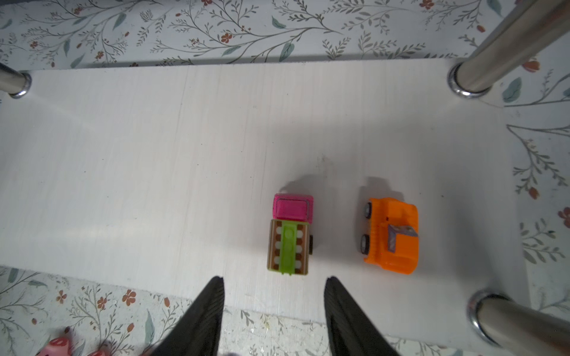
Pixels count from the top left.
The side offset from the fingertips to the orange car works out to 2.7 inches to the right.
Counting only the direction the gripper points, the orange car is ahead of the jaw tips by 1.0 inches.
